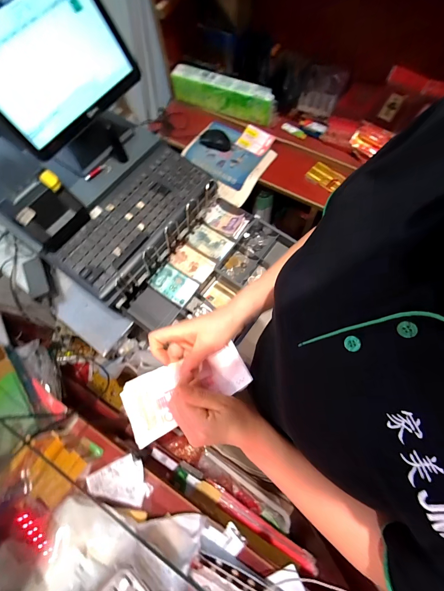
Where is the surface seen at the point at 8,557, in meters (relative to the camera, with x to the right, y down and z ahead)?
(-0.365, 0.450, 0.439)

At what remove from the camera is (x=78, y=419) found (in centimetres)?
57.9

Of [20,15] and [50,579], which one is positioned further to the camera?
[20,15]

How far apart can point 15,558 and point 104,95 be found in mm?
884

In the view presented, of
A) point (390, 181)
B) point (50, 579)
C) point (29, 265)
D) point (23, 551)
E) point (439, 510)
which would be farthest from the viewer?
point (29, 265)

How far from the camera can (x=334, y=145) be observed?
765 millimetres

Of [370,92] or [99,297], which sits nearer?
[99,297]

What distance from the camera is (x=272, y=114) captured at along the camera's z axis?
79.6 centimetres

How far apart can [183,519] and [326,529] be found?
328mm

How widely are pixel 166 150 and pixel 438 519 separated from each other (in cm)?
76.8

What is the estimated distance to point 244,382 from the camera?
336 millimetres

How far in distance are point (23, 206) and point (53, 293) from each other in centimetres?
25.5

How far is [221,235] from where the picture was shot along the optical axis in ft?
2.267

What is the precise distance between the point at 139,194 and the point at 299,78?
0.585m

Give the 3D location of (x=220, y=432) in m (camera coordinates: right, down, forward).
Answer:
(-0.002, 0.150, 0.282)

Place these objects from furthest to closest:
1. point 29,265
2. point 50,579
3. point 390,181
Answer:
point 29,265, point 50,579, point 390,181

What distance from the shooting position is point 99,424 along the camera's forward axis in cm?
74.2

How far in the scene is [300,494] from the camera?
278 millimetres

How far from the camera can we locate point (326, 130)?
76.9 cm

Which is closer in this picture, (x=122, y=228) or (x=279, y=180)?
(x=122, y=228)

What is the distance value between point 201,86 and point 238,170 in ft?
0.939

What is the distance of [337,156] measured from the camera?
0.764 m

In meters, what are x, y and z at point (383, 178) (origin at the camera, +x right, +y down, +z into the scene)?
(0.143, -0.102, 0.239)
